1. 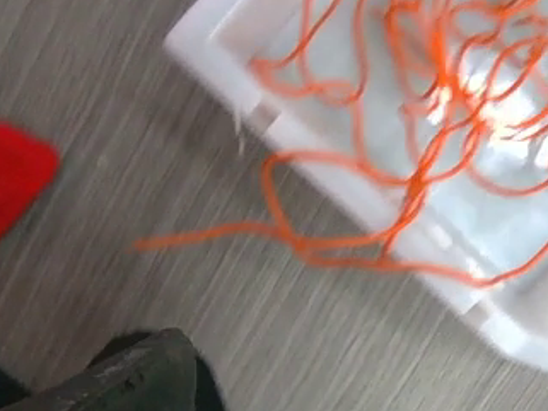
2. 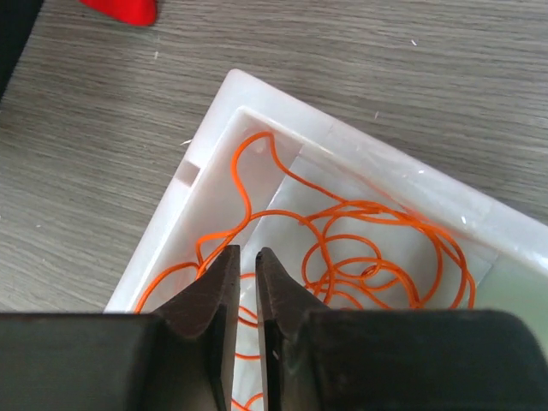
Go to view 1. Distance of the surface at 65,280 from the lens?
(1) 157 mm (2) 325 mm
(2)
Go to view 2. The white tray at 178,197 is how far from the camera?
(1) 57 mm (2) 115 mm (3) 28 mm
(2)
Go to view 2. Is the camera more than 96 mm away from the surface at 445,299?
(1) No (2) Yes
(2)
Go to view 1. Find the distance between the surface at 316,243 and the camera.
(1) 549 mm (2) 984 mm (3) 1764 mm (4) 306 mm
(4)
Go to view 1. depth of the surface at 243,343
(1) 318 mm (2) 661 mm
(1)
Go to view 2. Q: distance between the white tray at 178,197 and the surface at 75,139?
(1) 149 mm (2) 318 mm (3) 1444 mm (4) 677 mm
(1)
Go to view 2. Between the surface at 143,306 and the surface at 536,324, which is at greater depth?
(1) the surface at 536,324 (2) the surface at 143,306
(2)
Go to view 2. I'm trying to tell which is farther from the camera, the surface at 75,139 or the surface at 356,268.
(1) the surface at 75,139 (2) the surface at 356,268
(1)
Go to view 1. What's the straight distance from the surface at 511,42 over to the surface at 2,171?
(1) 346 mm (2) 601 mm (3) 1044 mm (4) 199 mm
(4)
